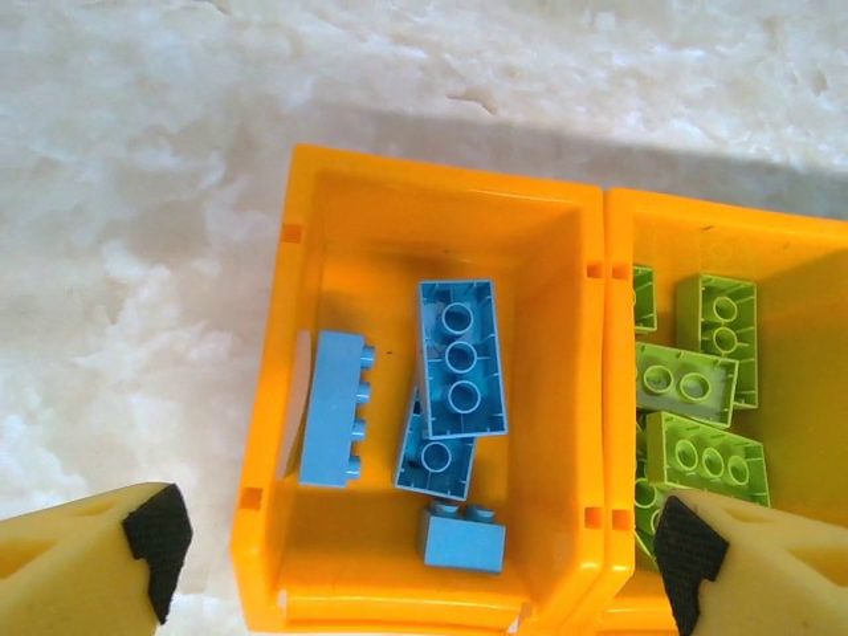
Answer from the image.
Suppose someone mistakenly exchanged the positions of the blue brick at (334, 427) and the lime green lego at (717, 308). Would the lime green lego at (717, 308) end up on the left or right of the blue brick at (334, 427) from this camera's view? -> left
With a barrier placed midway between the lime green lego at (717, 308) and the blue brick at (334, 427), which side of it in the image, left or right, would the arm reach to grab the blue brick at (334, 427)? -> left
